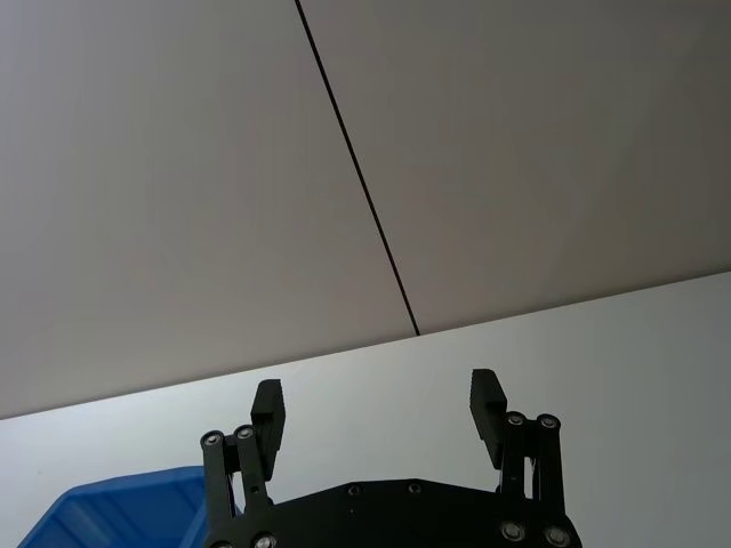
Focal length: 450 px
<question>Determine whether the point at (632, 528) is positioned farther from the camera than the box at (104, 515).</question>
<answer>No.</answer>
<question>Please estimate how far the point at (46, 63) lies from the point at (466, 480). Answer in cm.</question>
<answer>About 60.1 cm apart.</answer>
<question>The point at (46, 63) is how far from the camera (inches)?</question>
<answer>Roughly 19.3 in from the viewpoint.</answer>
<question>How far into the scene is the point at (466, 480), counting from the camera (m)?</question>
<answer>Roughly 0.362 m.</answer>
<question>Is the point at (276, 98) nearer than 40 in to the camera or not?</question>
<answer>Yes.</answer>
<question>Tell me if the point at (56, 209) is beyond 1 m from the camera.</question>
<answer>No.</answer>
